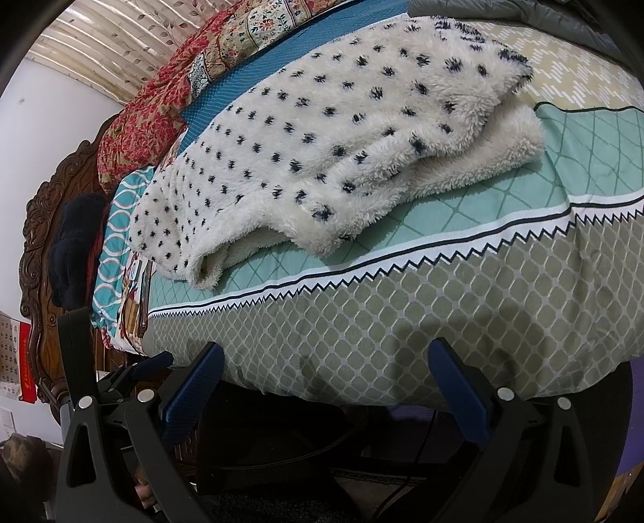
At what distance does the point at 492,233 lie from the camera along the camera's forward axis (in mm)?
121

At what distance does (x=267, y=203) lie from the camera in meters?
0.160

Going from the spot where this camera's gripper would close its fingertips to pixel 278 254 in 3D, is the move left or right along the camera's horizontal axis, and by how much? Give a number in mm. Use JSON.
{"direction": "left", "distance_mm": 42}

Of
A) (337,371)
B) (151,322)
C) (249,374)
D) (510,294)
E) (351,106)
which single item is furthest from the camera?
(151,322)

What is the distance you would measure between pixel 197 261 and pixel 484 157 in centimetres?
25.7

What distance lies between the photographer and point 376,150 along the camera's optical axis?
125 millimetres

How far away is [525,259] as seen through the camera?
0.105m

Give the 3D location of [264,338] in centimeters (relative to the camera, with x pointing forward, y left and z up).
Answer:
(20.2, 5.1, -5.5)

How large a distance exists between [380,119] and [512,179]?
0.092m

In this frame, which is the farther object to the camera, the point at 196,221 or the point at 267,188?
the point at 196,221

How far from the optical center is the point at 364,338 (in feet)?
0.513

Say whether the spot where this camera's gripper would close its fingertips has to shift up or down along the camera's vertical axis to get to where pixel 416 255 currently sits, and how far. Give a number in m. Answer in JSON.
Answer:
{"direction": "up", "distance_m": 0.048}

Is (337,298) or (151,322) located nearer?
(337,298)

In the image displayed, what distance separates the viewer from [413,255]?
0.487ft

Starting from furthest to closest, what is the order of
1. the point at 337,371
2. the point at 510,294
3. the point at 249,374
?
the point at 249,374 → the point at 337,371 → the point at 510,294

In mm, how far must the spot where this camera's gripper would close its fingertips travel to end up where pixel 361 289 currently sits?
50

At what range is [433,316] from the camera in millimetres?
135

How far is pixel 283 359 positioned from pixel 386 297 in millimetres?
95

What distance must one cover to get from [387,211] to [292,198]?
0.193 feet

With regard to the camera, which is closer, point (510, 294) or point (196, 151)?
point (510, 294)

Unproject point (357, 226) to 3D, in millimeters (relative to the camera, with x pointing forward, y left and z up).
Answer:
(141, -20, 27)

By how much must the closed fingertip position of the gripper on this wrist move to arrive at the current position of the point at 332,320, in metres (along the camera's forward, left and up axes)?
(0.042, -0.005, 0.003)

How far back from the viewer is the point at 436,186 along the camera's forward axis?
135 millimetres

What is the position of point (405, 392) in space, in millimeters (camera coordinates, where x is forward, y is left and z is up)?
(137, -52, -75)

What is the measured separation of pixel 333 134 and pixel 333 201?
47mm

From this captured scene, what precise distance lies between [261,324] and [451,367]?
161mm

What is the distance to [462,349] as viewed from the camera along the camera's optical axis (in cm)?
12.1
